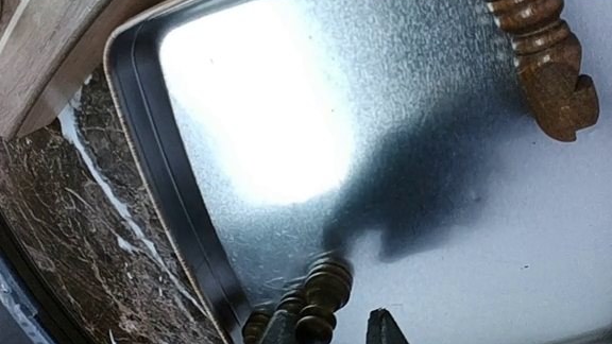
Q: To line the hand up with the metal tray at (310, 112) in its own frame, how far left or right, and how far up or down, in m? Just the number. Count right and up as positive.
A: -0.006, 0.053
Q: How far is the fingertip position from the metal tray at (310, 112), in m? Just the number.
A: 0.060
